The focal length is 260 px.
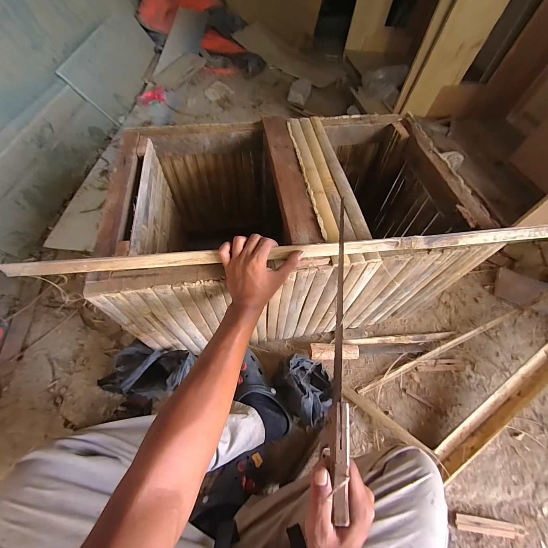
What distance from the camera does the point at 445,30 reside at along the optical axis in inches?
46.88

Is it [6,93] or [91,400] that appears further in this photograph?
[6,93]

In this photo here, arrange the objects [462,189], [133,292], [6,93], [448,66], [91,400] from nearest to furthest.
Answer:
[133,292], [462,189], [91,400], [6,93], [448,66]

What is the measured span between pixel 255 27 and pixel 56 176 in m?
1.892

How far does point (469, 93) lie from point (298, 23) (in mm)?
1457

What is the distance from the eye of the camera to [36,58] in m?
1.110

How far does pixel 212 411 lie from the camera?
0.988 feet

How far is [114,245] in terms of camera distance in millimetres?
477

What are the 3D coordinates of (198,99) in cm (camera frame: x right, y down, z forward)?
(-45.2, -104.3, 156.6)

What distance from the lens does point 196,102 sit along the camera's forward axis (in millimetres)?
1555

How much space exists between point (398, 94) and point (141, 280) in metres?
1.708

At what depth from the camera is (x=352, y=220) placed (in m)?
0.518

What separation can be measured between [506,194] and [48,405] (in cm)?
188.2

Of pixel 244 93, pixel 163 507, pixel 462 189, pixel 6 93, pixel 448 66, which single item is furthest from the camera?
pixel 244 93

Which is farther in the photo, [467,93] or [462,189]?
[467,93]

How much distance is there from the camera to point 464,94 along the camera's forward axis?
4.532 feet

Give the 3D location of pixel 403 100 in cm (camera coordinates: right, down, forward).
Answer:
(72.5, -96.8, 146.3)

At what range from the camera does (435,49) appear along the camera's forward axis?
1252 mm

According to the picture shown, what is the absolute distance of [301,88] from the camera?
160.7cm

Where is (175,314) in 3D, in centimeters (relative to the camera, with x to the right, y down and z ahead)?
(-19.7, 8.2, 52.3)

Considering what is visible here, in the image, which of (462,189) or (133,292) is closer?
(133,292)

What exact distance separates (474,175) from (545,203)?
1.631 ft

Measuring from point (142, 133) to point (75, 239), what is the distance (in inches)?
24.02
